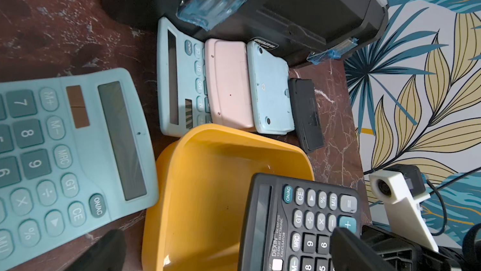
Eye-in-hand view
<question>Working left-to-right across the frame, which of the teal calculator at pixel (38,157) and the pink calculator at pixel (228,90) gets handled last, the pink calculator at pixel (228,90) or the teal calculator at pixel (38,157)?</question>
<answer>the pink calculator</answer>
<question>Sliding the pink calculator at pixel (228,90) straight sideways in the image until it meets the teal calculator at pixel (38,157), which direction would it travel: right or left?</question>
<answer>left</answer>
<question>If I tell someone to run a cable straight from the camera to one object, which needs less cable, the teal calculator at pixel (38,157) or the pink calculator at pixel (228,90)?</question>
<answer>the teal calculator</answer>
